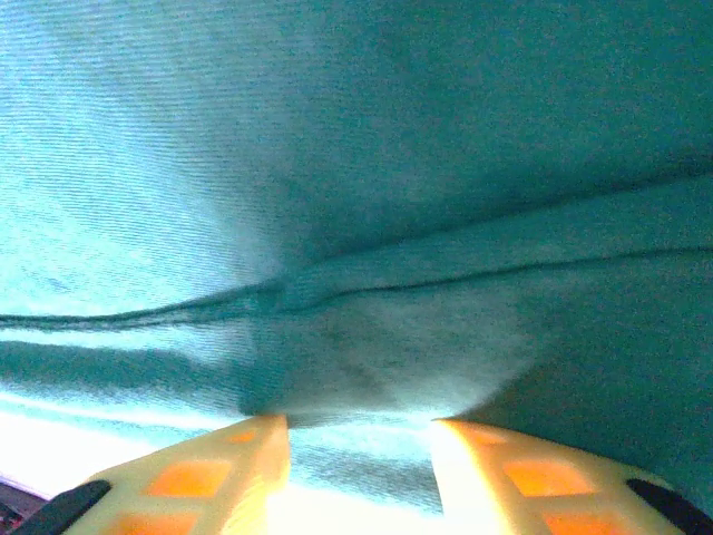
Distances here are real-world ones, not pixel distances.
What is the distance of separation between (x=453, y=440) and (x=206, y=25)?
8.0 centimetres

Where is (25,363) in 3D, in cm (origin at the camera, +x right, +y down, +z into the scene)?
(-9.5, 2.6, 12.2)

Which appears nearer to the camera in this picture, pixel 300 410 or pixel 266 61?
pixel 266 61

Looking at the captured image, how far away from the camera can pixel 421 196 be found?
64 mm

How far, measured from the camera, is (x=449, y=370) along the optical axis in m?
0.075

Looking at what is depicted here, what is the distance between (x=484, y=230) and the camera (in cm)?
6.3

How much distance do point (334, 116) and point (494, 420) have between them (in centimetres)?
6.0

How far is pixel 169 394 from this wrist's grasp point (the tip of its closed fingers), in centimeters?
4.7

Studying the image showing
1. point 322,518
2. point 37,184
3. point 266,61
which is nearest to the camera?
point 266,61

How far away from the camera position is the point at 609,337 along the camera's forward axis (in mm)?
68

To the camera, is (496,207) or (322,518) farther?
(322,518)

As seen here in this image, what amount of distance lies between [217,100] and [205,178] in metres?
0.014

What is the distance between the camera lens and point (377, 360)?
0.258ft

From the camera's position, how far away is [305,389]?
0.282ft

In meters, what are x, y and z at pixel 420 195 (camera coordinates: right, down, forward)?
(0.009, -0.011, 0.064)

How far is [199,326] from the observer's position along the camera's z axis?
0.307 feet

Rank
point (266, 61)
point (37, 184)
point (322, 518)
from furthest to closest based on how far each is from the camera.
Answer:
point (322, 518) > point (37, 184) > point (266, 61)

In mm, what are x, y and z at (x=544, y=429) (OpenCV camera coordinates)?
(33, 28, 78)

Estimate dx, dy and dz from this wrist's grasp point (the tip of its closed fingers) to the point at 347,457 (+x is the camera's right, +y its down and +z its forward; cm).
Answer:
(-0.4, 0.9, 1.0)

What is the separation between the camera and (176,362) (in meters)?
0.100

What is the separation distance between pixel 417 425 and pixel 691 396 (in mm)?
47

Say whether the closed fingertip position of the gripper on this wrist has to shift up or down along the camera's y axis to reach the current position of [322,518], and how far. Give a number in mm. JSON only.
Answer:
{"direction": "down", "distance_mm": 35}

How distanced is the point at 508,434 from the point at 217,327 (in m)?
0.061

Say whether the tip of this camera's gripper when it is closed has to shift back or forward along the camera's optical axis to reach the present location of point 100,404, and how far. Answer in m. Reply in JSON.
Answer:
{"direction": "forward", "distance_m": 0.020}

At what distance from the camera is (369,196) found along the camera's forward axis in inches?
2.60

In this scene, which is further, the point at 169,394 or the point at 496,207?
the point at 169,394
